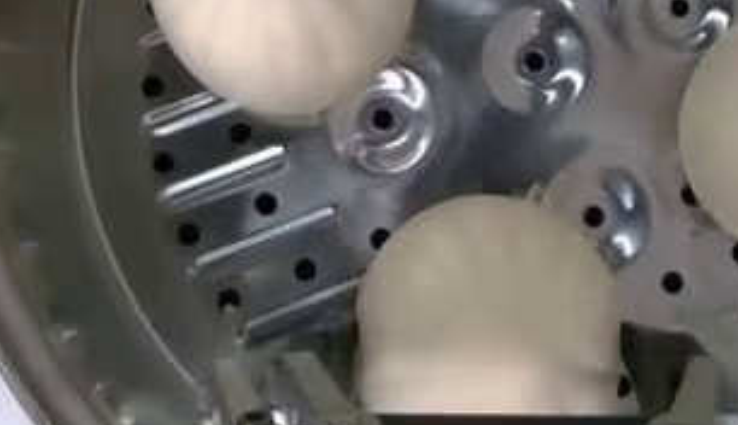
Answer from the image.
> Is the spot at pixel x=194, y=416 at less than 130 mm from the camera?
No.
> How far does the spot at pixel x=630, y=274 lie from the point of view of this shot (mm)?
246 mm, roughly.
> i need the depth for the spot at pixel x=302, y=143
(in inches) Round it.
10 in or so.
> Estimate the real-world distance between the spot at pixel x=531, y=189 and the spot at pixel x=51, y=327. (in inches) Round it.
Looks like 5 in.
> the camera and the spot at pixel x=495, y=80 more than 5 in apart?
Yes.
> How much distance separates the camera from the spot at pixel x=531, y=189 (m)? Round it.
It's 0.25 m away.
